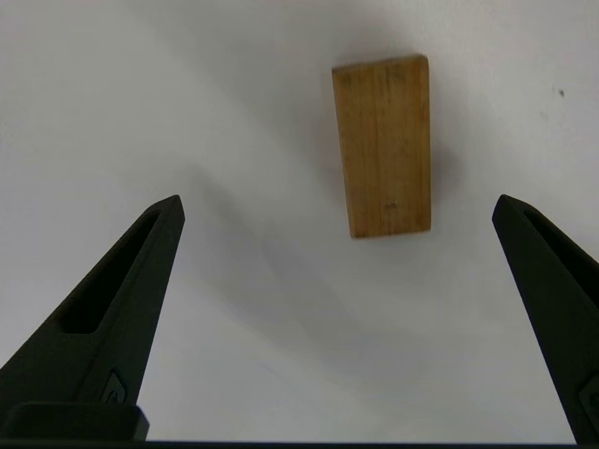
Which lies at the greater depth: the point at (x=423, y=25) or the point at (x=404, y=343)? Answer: The point at (x=404, y=343)
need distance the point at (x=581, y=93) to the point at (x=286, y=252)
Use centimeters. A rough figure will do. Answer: 14 centimeters
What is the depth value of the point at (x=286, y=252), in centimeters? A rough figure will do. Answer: 20 centimeters
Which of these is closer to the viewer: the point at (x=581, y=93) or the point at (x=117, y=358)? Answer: The point at (x=117, y=358)
